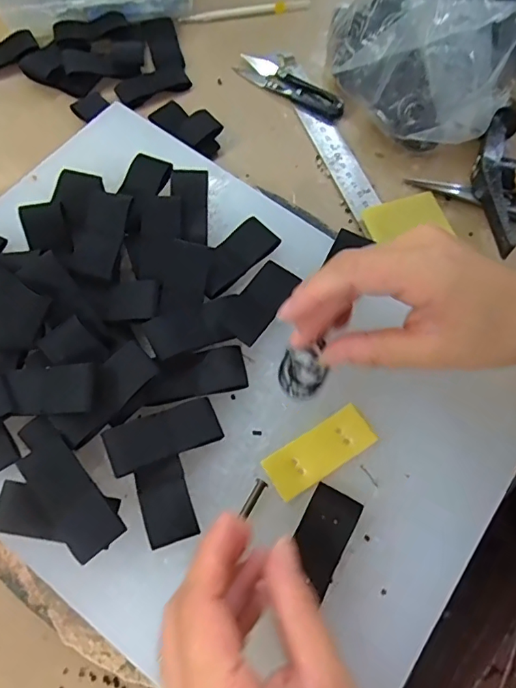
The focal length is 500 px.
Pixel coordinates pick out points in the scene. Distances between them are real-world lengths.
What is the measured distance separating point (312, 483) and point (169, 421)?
83 millimetres

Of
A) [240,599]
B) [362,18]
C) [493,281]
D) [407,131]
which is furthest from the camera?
[362,18]

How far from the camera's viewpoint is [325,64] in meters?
0.435

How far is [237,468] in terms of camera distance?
0.269m

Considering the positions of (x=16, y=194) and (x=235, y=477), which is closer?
(x=235, y=477)

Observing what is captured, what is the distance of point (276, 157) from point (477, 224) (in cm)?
16.6

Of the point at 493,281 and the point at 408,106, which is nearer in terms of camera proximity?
the point at 493,281

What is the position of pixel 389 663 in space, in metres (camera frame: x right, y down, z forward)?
(0.061, 0.149, 0.232)

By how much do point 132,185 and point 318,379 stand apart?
0.598 feet

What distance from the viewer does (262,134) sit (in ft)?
1.354

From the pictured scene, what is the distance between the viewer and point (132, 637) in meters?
0.238

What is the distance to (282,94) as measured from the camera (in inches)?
16.97

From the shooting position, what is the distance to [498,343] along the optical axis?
0.240m

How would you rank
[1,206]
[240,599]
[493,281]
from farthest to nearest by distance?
[1,206], [493,281], [240,599]

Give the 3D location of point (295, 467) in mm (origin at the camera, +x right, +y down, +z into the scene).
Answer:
(20, 67, 270)

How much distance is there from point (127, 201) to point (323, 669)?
263 millimetres

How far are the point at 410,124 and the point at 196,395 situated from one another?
274 mm

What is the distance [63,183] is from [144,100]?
0.465 feet

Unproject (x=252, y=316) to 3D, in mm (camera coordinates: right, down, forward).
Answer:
(-3, -16, 290)

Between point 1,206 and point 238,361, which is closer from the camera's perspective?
point 238,361

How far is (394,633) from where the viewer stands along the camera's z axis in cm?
24.0

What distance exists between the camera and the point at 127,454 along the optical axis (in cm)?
25.6

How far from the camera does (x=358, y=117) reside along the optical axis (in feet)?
1.355
